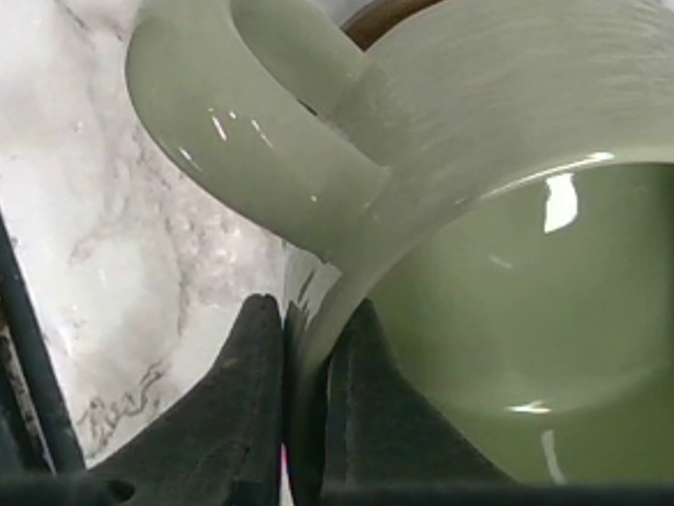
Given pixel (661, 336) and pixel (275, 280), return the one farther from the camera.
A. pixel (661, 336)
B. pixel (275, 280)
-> B
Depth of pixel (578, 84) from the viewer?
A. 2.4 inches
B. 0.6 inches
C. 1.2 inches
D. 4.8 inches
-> D
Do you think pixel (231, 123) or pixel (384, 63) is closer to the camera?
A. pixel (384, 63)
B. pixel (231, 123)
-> B
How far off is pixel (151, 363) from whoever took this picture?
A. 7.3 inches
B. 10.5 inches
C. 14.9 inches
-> B
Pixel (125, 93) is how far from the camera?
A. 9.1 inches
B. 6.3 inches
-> A
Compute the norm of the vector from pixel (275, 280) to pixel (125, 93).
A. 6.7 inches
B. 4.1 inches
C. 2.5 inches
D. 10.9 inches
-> C
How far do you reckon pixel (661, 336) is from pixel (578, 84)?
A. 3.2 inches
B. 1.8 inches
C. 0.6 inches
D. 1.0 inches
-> A
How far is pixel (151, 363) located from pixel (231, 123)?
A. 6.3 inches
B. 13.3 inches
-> A
